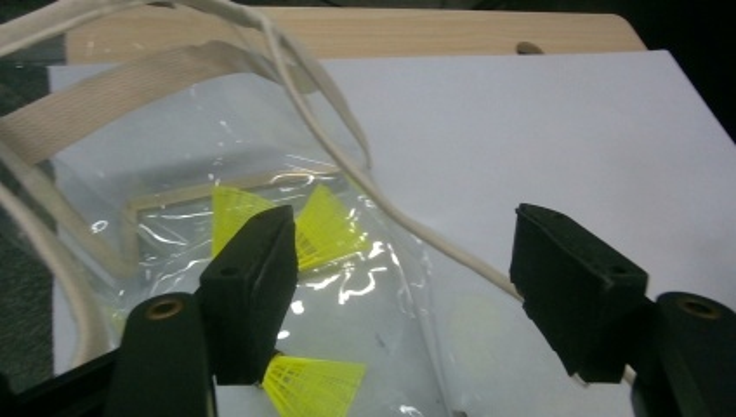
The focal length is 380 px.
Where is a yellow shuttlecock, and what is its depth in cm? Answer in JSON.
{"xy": [330, 237], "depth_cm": 29.4}
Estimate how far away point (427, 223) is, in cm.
35.0
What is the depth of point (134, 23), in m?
0.363
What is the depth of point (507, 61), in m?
0.474
